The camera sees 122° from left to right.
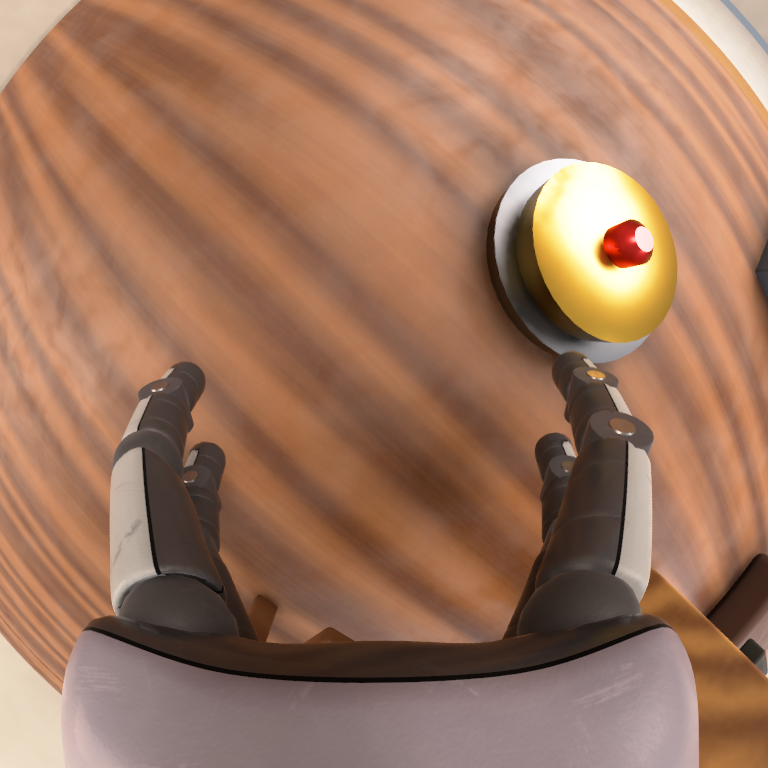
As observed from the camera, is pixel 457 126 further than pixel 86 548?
No

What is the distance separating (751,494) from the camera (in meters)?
0.193

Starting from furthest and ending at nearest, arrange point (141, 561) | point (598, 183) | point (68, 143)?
point (68, 143) > point (598, 183) > point (141, 561)

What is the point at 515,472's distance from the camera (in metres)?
0.183

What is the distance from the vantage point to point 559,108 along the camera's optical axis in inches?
6.09

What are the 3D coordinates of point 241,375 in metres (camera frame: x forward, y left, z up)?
(0.175, 0.073, 0.004)

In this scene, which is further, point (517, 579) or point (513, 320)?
point (517, 579)

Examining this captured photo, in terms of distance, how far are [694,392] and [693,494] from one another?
8.0cm

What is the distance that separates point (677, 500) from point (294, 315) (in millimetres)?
281

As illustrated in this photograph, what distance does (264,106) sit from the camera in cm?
15.4

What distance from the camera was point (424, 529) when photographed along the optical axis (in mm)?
187

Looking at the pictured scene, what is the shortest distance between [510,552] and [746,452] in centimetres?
22.9

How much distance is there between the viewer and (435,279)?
0.556 feet

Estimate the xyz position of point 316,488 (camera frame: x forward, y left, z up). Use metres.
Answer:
(0.183, 0.036, -0.055)

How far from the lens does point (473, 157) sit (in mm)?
160

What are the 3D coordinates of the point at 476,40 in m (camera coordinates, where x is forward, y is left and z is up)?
(0.148, -0.058, 0.215)

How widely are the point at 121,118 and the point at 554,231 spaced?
27.5cm

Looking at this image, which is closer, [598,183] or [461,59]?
[598,183]

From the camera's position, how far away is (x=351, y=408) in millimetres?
177

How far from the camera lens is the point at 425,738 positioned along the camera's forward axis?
1.9cm

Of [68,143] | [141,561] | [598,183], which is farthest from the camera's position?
[68,143]

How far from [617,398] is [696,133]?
10.62 inches

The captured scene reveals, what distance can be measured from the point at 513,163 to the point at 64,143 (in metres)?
0.315
